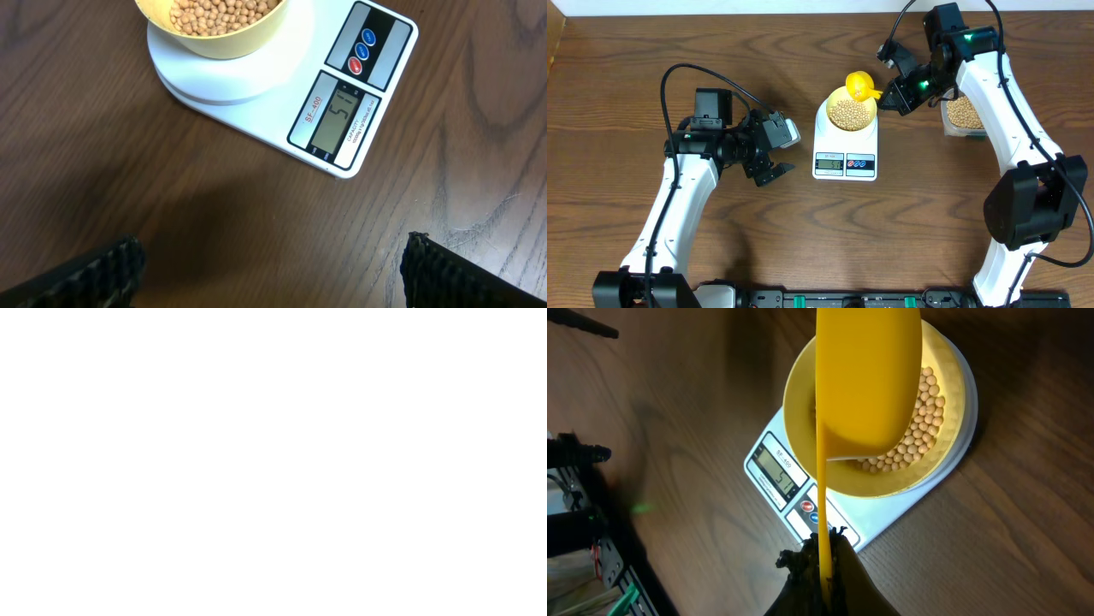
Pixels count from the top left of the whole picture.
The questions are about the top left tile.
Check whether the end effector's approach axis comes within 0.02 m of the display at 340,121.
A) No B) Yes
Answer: A
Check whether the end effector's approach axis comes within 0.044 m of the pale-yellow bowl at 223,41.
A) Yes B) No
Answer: B
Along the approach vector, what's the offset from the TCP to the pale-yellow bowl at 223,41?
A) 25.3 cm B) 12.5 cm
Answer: B
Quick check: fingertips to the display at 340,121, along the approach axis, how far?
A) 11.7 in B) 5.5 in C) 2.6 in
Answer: B
